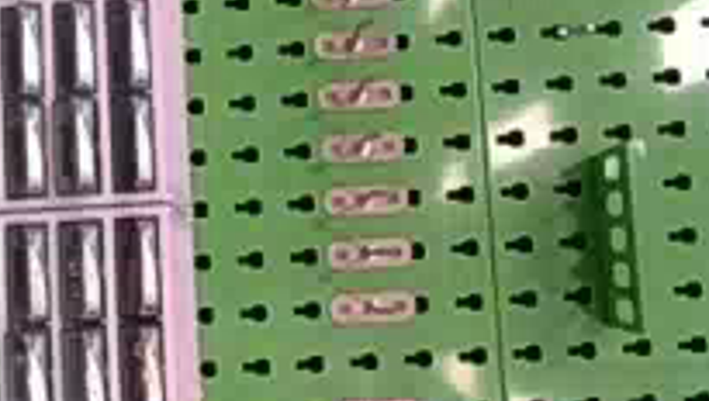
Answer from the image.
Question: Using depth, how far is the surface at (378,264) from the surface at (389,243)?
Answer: approximately 2.2cm

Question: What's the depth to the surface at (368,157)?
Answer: approximately 71.8cm

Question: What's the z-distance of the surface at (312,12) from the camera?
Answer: approximately 72.5cm

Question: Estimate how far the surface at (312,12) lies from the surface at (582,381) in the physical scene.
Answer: approximately 42.6cm

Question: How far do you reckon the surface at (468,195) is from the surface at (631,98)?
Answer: approximately 17.5cm

